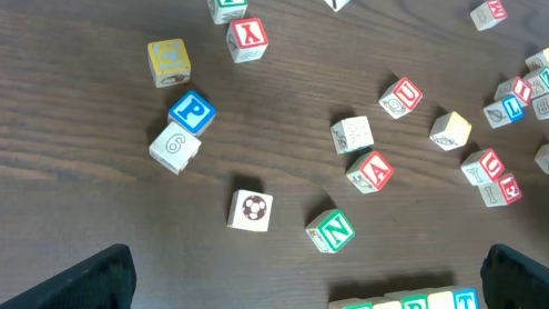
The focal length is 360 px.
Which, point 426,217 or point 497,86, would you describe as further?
point 497,86

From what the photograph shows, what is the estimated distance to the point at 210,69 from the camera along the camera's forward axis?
1.176 ft

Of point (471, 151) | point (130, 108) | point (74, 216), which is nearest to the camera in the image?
point (74, 216)

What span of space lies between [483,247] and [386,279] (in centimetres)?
13.7

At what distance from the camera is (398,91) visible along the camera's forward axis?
38.1 cm

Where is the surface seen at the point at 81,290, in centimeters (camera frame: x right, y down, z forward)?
(-4.2, 2.9, 8.3)

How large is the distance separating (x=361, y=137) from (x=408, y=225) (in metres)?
0.114

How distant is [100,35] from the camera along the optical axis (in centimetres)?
33.7

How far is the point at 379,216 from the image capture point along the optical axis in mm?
375

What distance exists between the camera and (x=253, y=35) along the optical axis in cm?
34.6

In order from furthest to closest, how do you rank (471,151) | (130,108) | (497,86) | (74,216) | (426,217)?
(497,86) → (471,151) → (426,217) → (130,108) → (74,216)

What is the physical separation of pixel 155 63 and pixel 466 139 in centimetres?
33.6

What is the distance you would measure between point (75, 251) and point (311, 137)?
0.227m

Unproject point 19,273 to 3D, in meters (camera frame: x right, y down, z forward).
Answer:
(-0.185, 0.087, 0.282)

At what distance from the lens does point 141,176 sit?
1.048 ft

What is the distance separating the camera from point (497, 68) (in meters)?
0.478

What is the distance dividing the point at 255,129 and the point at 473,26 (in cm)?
36.3

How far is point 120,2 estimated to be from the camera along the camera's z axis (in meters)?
0.348

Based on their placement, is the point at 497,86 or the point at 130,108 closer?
the point at 130,108

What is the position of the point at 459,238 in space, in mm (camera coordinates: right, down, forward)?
(212, 96, 398)

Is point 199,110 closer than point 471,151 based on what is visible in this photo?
Yes

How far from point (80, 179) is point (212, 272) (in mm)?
133

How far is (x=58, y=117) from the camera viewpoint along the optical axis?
0.312 meters
